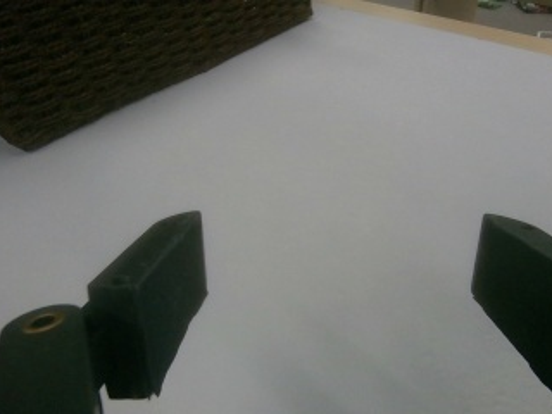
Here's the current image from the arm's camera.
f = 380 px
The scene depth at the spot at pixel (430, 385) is 16.3cm.
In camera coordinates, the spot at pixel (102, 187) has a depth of 28.9cm.
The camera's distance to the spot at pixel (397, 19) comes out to 49.5cm.
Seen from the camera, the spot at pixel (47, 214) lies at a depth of 27.4cm.
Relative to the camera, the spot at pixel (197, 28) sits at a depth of 38.2cm.
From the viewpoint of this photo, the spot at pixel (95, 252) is 24.4cm away.
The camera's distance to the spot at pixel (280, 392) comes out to 17.1cm.
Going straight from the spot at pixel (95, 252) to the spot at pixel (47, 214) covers 6.0cm.
